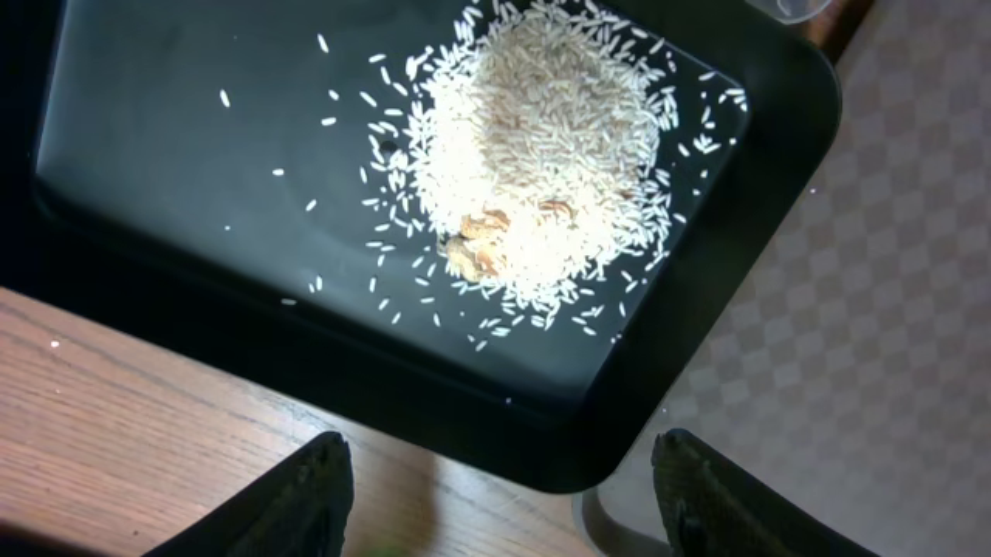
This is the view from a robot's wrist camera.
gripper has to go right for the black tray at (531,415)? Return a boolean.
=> True
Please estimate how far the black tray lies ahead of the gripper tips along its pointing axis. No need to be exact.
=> 115 millimetres.
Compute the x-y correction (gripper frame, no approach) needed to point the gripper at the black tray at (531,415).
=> Right 16 millimetres, down 90 millimetres.
